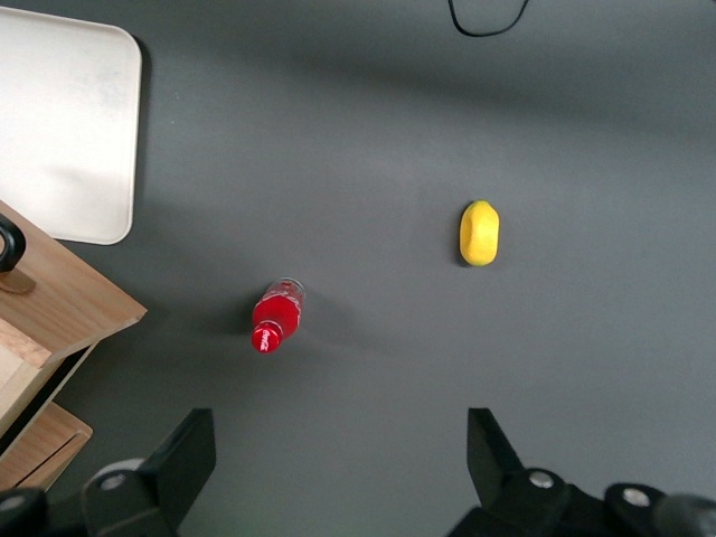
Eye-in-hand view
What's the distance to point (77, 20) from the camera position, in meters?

0.517

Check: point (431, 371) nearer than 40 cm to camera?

nope

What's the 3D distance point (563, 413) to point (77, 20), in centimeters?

84.5

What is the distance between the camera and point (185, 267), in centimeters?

58.1

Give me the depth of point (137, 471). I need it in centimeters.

10.6

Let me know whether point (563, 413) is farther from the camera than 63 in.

nope

